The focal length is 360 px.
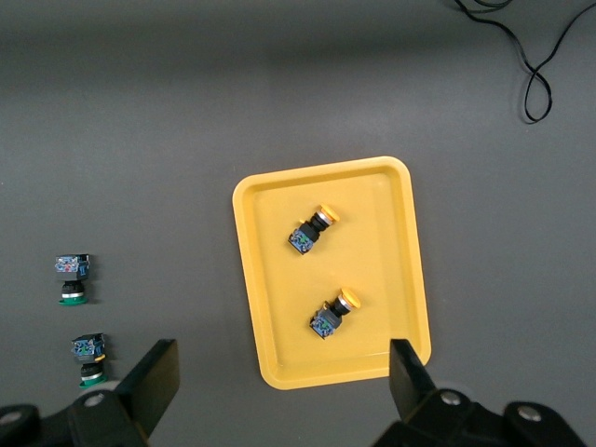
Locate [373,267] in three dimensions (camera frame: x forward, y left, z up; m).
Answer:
(0.568, -0.115, -0.067)

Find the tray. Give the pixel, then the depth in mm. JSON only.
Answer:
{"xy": [247, 279], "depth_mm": 550}

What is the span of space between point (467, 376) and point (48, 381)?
692 mm

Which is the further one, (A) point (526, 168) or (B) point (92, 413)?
(A) point (526, 168)

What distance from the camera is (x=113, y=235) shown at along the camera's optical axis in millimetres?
578

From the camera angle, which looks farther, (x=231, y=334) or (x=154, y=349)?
(x=231, y=334)

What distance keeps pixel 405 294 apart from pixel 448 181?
189 mm

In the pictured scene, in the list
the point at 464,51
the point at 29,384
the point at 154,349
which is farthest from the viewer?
the point at 29,384

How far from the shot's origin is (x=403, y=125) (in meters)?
0.55

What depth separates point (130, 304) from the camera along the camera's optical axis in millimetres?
586

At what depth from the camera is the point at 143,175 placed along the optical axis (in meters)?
0.57

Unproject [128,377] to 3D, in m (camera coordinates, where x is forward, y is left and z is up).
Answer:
(0.119, 0.057, -0.051)

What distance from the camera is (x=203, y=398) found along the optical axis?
59.5 centimetres

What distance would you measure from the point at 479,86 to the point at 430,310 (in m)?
0.35

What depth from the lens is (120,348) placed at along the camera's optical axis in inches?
23.30

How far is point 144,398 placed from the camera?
121mm

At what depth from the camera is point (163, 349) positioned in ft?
0.45

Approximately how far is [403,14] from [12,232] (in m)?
0.71
